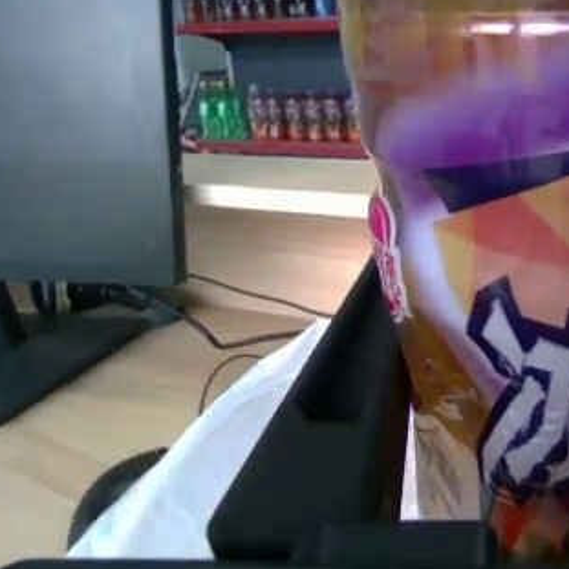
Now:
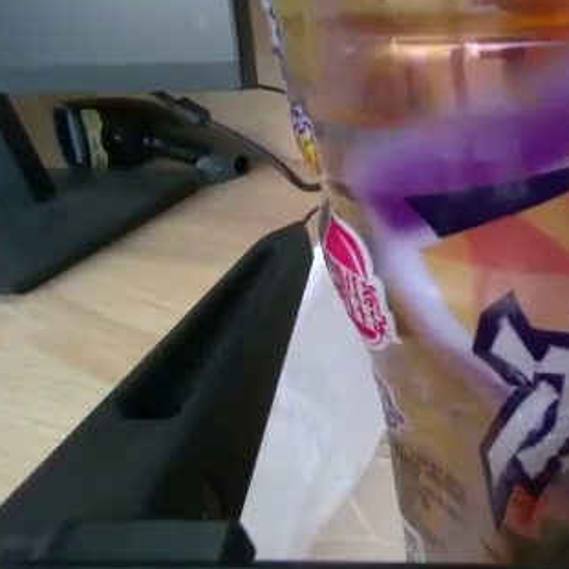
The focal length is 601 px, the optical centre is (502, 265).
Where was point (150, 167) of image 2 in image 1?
[105, 313]
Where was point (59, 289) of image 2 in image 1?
[27, 423]
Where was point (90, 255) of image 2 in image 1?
[53, 393]
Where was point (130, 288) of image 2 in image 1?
[82, 421]
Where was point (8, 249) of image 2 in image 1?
out of view
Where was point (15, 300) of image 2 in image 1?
out of view
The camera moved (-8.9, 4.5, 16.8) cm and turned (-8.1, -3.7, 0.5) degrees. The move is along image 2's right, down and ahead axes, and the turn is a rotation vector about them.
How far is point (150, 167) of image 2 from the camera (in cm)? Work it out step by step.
Match in image 1: (105, 313)
Lens distortion: small
Without the rotation = (105, 313) rotated by (8.1, 3.7, -0.5) degrees = (159, 231)
Parallax in y = 231 − 167 = 64 px
Pixels from centre = 231 − 265 = -34 px
Depth = (focal length × move down − pixels from centre × move ahead) / parallax = (601 × 4.5 − (-34) × 16.8) / 64 = (2704.5 − (-571.2)) / 64 = 3275.7 / 64 = 51.2 cm
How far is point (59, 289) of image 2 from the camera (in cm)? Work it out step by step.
Match in image 1: (27, 423)
Lens distortion: small
Without the rotation = (27, 423) rotated by (8.1, 3.7, -0.5) degrees = (99, 333)
Parallax in y = 333 − 289 = 44 px
Pixels from centre = 333 − 265 = 68 px
Depth = (focal length × move down − pixels from centre × move ahead) / parallax = (601 × 4.5 − 68 × 16.8) / 44 = (2704.5 − 1142.4) / 44 = 1562.1 / 44 = 35.5 cm
